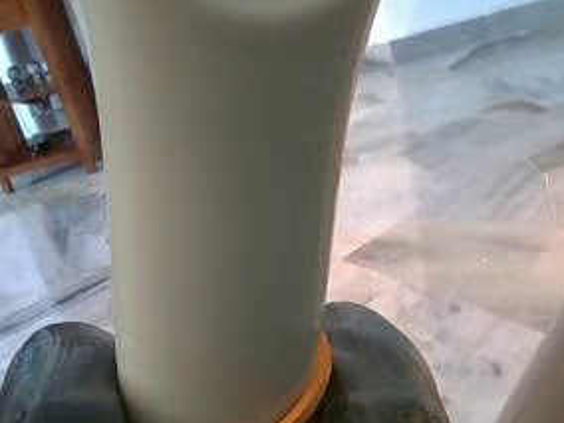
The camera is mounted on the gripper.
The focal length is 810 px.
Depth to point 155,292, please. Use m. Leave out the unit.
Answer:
0.070
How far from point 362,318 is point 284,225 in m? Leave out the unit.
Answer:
0.020
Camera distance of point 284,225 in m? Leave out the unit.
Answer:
0.068
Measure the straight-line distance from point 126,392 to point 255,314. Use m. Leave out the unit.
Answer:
0.016
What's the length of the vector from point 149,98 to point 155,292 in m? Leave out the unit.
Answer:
0.017
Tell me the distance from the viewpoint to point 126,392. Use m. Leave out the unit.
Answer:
0.075
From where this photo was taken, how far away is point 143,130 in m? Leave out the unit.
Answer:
0.065
